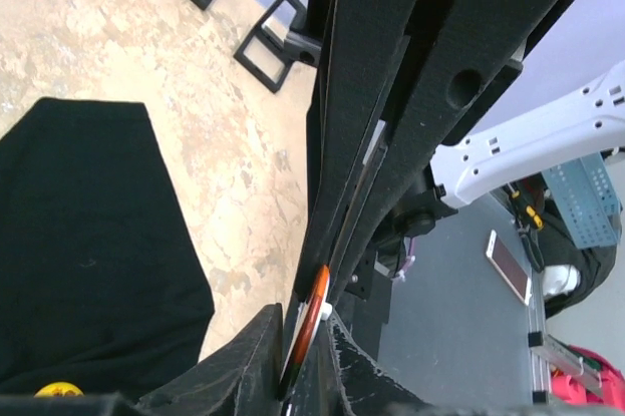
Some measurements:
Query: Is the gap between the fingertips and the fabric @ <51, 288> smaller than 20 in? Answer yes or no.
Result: Yes
